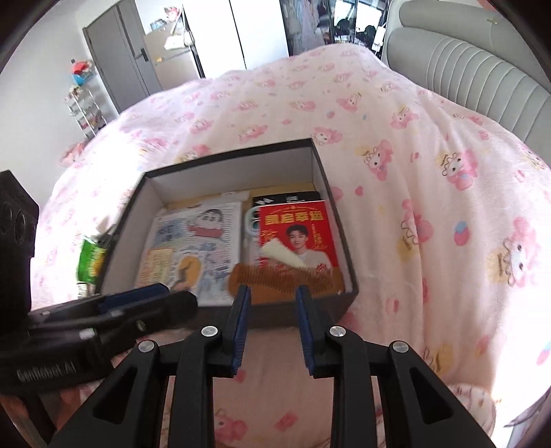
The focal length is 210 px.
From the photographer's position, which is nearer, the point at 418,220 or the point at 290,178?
the point at 418,220

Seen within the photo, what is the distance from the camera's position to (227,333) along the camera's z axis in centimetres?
7.8

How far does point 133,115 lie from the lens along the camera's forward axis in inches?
29.75

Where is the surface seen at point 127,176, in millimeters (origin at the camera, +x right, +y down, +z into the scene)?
(-403, -167, 470)

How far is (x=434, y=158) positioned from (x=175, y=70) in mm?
2052

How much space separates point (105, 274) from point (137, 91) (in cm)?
261.0

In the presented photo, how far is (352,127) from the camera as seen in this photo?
405 mm

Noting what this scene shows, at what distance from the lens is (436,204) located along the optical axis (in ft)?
0.80

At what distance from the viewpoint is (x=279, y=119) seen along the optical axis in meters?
0.50

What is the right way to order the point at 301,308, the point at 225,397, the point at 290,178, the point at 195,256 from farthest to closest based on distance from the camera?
the point at 290,178 > the point at 195,256 > the point at 225,397 > the point at 301,308

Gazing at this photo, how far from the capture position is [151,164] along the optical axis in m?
0.48

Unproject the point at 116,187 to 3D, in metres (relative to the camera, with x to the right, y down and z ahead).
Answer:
(-0.429, -0.134, 0.457)

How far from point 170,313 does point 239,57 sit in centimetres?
189.1

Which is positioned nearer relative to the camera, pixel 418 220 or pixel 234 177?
pixel 418 220

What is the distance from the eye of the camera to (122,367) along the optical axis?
2.05 inches

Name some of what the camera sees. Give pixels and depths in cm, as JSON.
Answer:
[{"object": "cream tassel", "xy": [281, 255], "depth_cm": 24.1}, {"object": "comb", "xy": [285, 279], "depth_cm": 22.2}, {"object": "pink blanket", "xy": [430, 172], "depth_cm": 26.6}, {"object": "box wall", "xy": [220, 161], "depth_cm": 31.1}, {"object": "red card", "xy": [295, 234], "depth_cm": 25.5}, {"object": "green packet", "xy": [91, 258], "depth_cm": 31.1}]

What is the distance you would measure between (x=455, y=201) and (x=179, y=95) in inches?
43.12

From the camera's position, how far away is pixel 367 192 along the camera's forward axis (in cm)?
31.3
